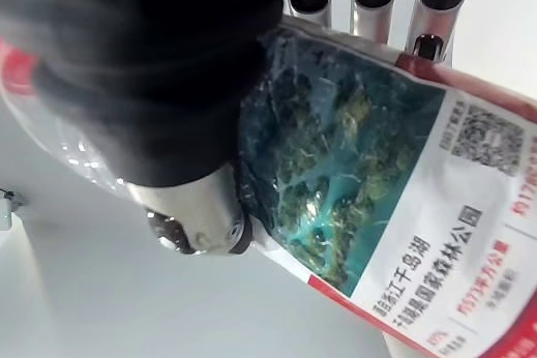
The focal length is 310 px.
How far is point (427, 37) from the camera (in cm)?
12.4
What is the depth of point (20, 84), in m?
0.08
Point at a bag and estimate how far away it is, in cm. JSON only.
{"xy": [478, 221], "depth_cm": 6.3}
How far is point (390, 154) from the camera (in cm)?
6.7
